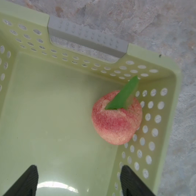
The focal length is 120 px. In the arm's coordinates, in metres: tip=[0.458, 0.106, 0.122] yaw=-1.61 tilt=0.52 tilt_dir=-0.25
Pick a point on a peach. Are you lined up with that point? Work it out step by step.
Peach: pixel (116, 119)
Spot straight below the gripper: (73, 138)
Offset right in the picture ≈ 0.049 m
Offset up in the picture ≈ 0.034 m
Picture right, in the arm's axes = (cos(yaw), sin(yaw)) = (cos(-1.61), sin(-1.61)) = (-0.039, -0.999)
Picture up, in the arm's axes = (-sin(yaw), cos(yaw)) = (0.999, -0.039)
Move = offset right × picture right + offset up × picture up = 0.049 × (-0.039, -0.999) + 0.034 × (0.999, -0.039) = (0.032, -0.050) m
Target = tip + move = (0.458, 0.106) + (0.032, -0.050) = (0.490, 0.056) m
Length of the move = √(0.032² + (-0.050)²) = 0.059 m
Lined up (within 0.02 m)? 0.059 ≥ 0.02, so no
